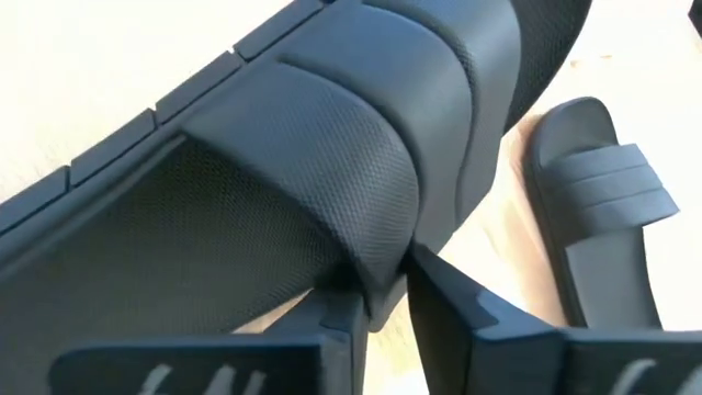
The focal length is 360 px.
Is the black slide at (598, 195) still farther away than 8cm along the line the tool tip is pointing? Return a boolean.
true
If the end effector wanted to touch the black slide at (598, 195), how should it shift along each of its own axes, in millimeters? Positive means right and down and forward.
[200, 52, 196]
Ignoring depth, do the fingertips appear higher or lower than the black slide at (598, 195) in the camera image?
lower
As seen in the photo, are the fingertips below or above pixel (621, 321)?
above
